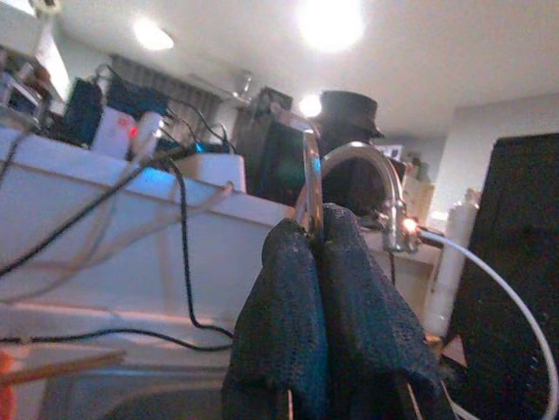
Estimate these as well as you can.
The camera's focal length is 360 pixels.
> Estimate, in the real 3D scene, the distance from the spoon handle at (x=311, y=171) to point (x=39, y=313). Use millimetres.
That's roughly 449 mm.
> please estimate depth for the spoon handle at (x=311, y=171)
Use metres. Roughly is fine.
0.10 m or so.
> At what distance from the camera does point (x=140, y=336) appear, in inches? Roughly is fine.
I'd estimate 19 in.
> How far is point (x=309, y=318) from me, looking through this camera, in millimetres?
Roughly 62 mm.
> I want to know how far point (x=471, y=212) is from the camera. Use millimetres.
597 mm from the camera.
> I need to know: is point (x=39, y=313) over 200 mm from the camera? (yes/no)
yes
